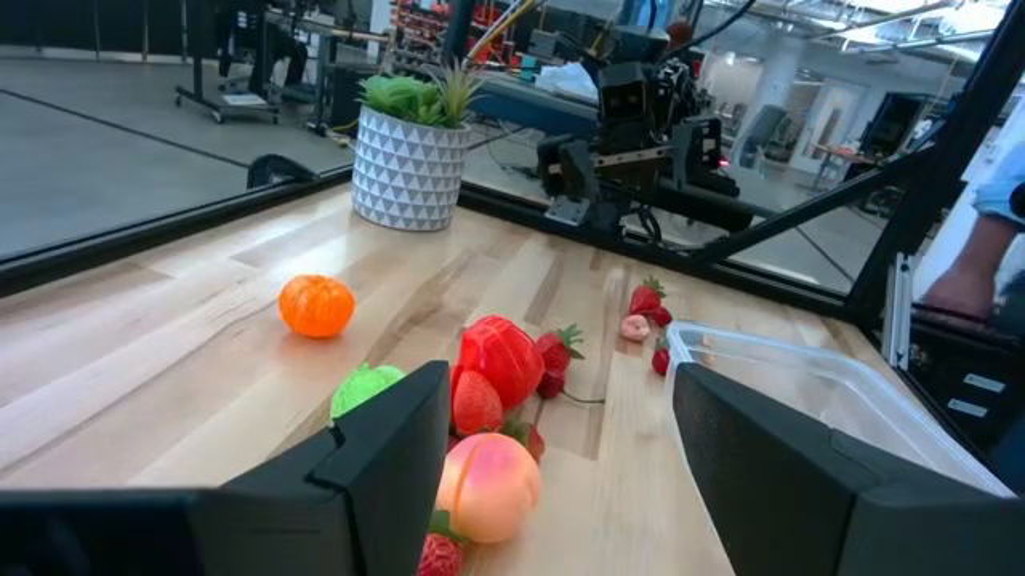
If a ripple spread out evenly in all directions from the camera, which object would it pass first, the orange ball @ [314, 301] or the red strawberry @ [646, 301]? the orange ball
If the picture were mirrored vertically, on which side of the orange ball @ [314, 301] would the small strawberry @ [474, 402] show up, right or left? right
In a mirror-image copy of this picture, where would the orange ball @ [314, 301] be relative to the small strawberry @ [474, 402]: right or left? right
